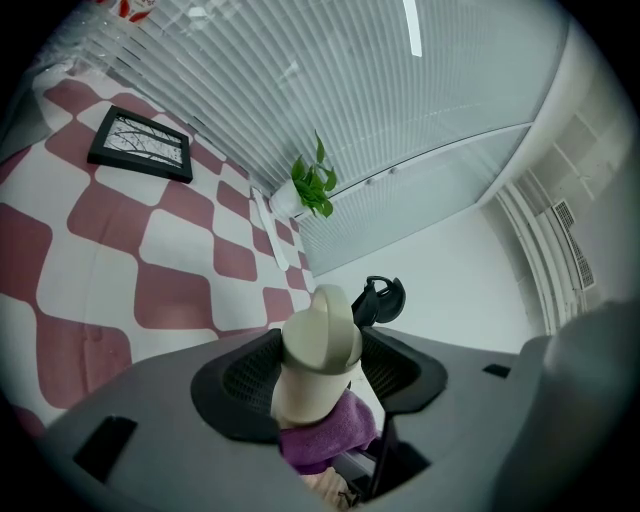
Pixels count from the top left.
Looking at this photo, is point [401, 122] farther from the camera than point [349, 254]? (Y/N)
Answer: N.
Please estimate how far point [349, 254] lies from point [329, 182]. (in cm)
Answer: 96.8 centimeters.
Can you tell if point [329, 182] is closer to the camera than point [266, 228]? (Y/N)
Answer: N.
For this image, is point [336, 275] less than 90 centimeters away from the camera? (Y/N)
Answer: N.
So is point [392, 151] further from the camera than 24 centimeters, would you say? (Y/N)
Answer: Y.
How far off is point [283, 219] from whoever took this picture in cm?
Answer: 45.1 centimeters.
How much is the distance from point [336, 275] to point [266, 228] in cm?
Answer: 136.1 centimeters.
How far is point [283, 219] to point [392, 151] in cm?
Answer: 47.5 centimeters.
